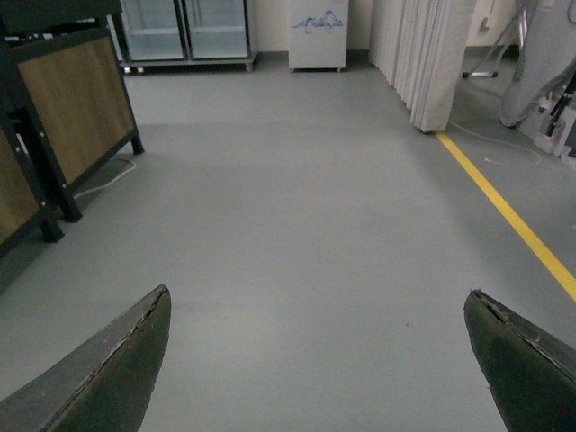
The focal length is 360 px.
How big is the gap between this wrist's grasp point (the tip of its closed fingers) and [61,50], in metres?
1.585

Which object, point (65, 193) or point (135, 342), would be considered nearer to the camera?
point (135, 342)

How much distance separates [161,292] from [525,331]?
8.6 cm

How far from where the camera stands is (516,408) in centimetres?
8.0

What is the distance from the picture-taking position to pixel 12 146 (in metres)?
1.080

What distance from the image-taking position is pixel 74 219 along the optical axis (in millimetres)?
1346

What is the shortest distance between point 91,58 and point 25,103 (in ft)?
1.449

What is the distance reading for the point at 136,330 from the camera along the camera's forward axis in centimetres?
7.9

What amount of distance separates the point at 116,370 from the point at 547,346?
0.089m

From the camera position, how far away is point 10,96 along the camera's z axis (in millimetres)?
1082

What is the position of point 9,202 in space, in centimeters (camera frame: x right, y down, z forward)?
(-83.8, -5.2, 106.6)

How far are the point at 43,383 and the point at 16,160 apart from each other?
131.9cm

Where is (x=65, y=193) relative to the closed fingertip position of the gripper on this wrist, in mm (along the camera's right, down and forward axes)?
(-822, -122, 1197)

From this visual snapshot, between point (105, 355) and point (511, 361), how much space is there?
0.088 m

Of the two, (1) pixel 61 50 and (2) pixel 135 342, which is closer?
(2) pixel 135 342

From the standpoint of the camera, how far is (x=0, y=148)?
3.427 ft

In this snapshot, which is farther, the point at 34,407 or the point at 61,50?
the point at 61,50

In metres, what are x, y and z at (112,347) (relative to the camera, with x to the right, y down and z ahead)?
(-0.036, 0.026, 0.073)

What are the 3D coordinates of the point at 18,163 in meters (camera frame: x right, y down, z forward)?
(-0.838, -0.177, 1.102)

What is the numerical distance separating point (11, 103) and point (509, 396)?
1405 mm

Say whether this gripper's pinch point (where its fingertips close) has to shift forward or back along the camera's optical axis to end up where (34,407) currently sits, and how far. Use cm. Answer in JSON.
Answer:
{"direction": "back", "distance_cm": 4.1}

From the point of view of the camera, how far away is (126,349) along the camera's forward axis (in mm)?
75

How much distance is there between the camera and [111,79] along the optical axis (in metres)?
1.600

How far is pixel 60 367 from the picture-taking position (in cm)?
6.8
